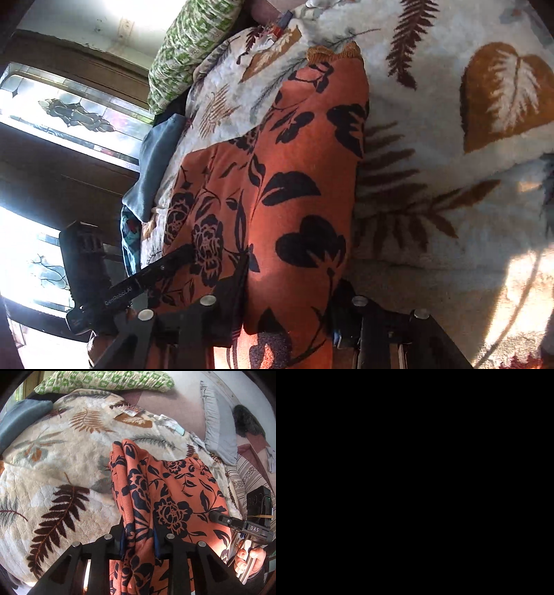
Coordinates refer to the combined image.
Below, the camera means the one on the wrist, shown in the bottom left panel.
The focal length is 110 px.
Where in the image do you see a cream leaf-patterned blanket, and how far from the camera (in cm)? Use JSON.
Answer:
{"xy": [57, 467], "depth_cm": 15.7}

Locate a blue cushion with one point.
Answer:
(20, 417)

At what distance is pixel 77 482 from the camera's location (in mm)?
168

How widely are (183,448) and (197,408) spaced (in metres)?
0.353

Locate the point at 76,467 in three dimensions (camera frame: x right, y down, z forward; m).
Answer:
(-0.118, -0.043, 0.180)

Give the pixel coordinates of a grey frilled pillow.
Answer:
(219, 427)

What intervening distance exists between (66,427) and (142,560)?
13.32 inches

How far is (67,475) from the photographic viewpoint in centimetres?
16.3

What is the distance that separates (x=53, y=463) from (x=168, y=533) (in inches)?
8.82

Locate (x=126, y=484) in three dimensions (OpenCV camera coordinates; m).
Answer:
(-0.013, -0.006, 0.121)

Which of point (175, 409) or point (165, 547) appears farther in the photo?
point (175, 409)

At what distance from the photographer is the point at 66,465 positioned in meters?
0.171

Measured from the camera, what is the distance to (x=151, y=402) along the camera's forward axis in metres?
0.394

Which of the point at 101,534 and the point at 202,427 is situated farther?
the point at 202,427

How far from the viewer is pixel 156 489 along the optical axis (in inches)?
6.14

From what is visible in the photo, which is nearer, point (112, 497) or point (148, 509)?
point (148, 509)

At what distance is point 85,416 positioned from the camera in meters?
0.250

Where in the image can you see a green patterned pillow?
(107,381)

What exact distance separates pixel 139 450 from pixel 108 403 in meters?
0.365

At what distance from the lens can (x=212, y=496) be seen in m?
0.178

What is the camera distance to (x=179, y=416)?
438mm
